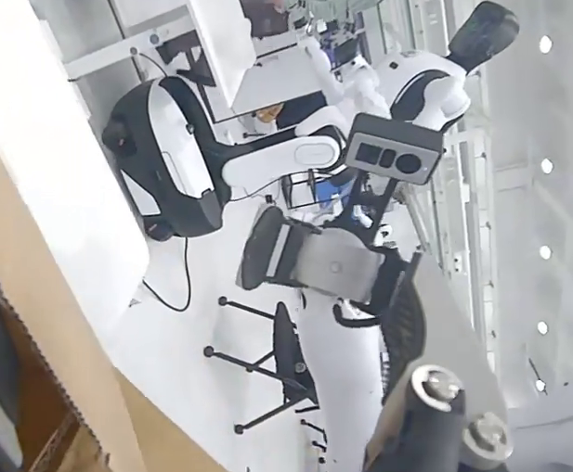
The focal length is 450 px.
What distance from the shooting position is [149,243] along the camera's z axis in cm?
208.1

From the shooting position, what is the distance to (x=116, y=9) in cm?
209.3

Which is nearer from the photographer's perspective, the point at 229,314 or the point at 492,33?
the point at 492,33

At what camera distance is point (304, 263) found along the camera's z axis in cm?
33.5

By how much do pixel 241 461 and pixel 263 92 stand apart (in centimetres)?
245.6

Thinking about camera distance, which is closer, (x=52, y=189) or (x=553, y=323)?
(x=52, y=189)

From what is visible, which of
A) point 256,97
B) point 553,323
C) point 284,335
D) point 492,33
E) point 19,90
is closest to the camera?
point 19,90

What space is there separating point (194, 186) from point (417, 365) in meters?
1.801

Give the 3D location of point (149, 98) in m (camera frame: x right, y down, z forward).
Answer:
(-0.534, -0.554, 1.708)

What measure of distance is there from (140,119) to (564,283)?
6.761 m

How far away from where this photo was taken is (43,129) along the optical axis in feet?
1.535

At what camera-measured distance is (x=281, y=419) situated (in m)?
3.417

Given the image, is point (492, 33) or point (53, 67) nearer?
point (53, 67)

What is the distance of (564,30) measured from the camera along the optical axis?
5629mm

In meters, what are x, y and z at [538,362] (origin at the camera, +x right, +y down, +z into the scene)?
(3.678, 1.879, 7.354)

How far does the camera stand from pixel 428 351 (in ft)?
0.323

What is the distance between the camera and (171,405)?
6.704 ft

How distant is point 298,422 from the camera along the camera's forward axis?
12.464 ft

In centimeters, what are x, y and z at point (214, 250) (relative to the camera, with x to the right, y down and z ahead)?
(-46.1, 9.7, 288.5)

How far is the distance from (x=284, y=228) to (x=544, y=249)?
23.862ft

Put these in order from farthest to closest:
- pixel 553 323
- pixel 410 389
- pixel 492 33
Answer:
pixel 553 323 > pixel 492 33 > pixel 410 389

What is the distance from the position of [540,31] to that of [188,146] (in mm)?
5564

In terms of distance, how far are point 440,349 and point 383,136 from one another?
26.3cm
